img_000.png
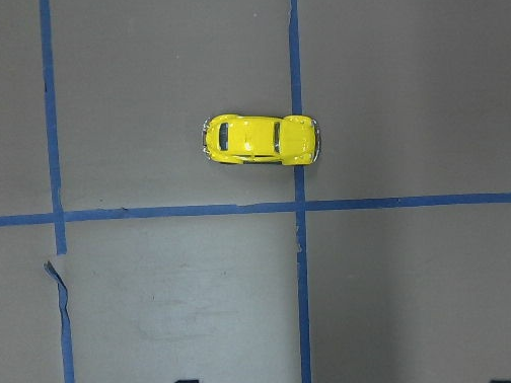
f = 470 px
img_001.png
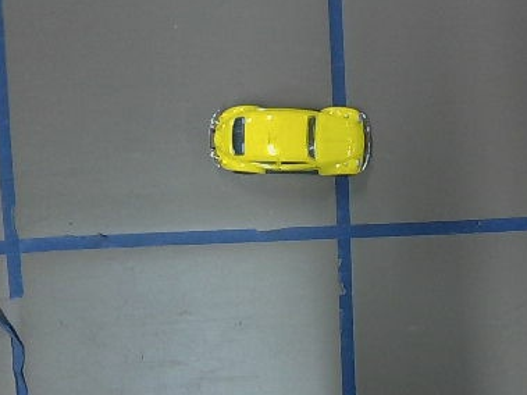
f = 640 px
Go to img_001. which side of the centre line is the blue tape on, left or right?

left

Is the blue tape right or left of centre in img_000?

left

